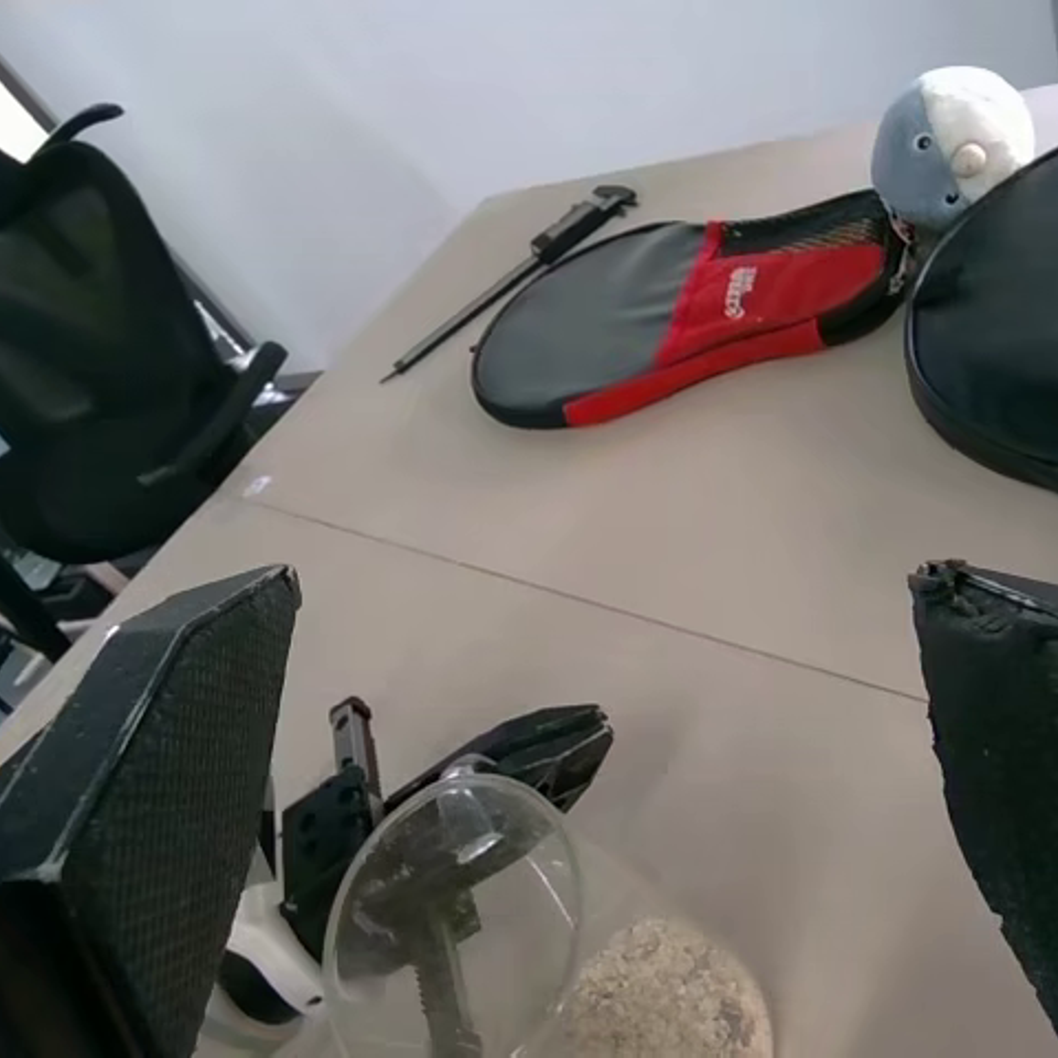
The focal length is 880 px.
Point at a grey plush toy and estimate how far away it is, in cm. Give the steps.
Location: (959, 131)
Edges: (906, 91), (986, 190)
Size in the image = sqrt((986 - 906)**2 + (190 - 91)**2) = 127 px
True size ~ 6.1 cm
Depth = focal length * true size / size in the image = 880 * 6.1 / 127 = 42.3 cm
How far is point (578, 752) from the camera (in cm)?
26.5
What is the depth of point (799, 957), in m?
0.253
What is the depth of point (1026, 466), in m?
0.323
